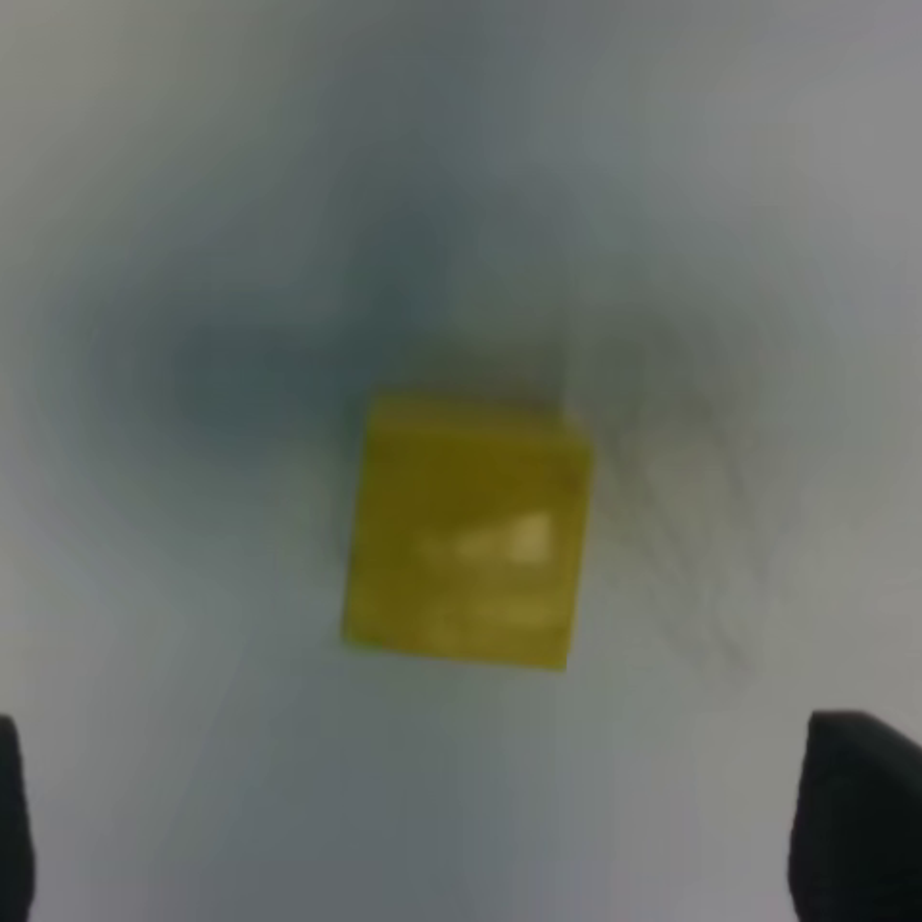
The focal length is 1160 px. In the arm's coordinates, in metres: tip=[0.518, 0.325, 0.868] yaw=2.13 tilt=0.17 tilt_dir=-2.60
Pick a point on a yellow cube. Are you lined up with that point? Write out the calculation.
Yellow cube: at (473, 490)
Going straight down, the gripper lands at: (408, 541)
Offset right in the picture ~ 0.012 m
Offset up in the picture ~ 0.009 m
Picture right, in the arm's axes = (cos(yaw), sin(yaw)) = (cos(2.13), sin(2.13)) = (-0.531, 0.848)
Picture up, in the arm's axes = (-sin(yaw), cos(yaw)) = (-0.848, -0.531)
Move = offset right * picture right + offset up * picture up = 0.012 * (-0.531, 0.848) + 0.009 * (-0.848, -0.531) = (-0.014, 0.005) m
New position = tip + move = (0.518, 0.325) + (-0.014, 0.005) = (0.504, 0.330) m
Distance to move = sqrt((-0.014)**2 + 0.005**2) = 0.015 m
Lined up (within 0.02 m)? 0.015 < 0.02, so yes
